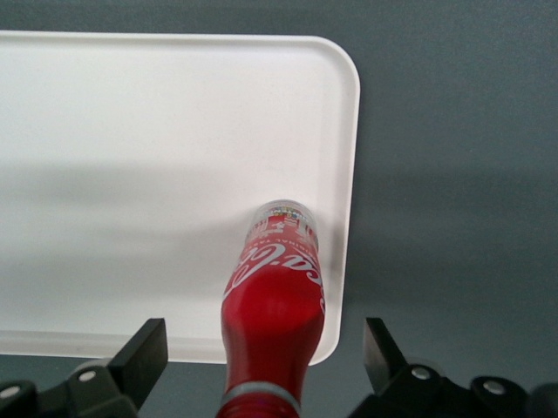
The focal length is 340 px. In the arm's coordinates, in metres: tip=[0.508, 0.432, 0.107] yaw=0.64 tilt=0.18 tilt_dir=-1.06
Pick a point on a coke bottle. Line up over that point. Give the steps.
Coke bottle: pixel (275, 287)
Spot straight below the gripper: (262, 324)
Offset right in the picture ≈ 0.007 m
Offset up in the picture ≈ 0.020 m
Picture right, in the arm's axes = (cos(yaw), sin(yaw)) = (cos(0.64), sin(0.64)) = (0.802, 0.597)
Picture up, in the arm's axes = (-sin(yaw), cos(yaw)) = (-0.597, 0.802)
Move = offset right × picture right + offset up × picture up = 0.007 × (0.802, 0.597) + 0.020 × (-0.597, 0.802) = (-0.006, 0.020) m
Target = tip + move = (0.508, 0.432) + (-0.006, 0.020) = (0.502, 0.452) m
Distance to move = √((-0.006)² + 0.020²) = 0.021 m
Lined up before the move (within 0.02 m)? 0.021 ≥ 0.02, so no
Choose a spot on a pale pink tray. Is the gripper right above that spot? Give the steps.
Pale pink tray: pixel (131, 174)
Spot straight below the gripper: (262, 324)
Offset right in the picture ≈ -0.110 m
Offset up in the picture ≈ 0.047 m
Picture right, in the arm's axes = (cos(yaw), sin(yaw)) = (cos(0.64), sin(0.64)) = (0.802, 0.597)
Picture up, in the arm's axes = (-sin(yaw), cos(yaw)) = (-0.597, 0.802)
Move = offset right × picture right + offset up × picture up = -0.110 × (0.802, 0.597) + 0.047 × (-0.597, 0.802) = (-0.116, -0.028) m
Target = tip + move = (0.508, 0.432) + (-0.116, -0.028) = (0.392, 0.404) m
Distance to move = √((-0.116)² + (-0.028)²) = 0.119 m
Lined up (within 0.02 m)? 0.119 ≥ 0.02, so no
